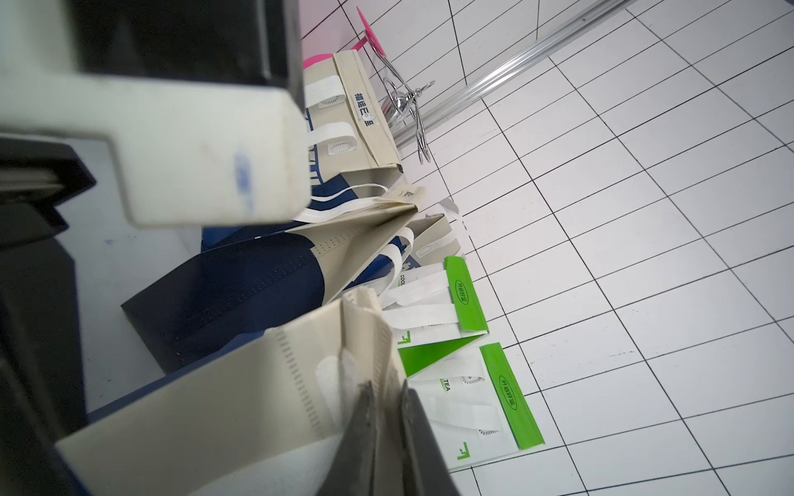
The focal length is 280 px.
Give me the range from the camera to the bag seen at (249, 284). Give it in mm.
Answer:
About 226 mm.
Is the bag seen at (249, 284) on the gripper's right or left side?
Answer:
That's left.
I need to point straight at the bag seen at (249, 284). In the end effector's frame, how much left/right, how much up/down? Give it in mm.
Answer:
Move the gripper 113 mm left and 38 mm down.
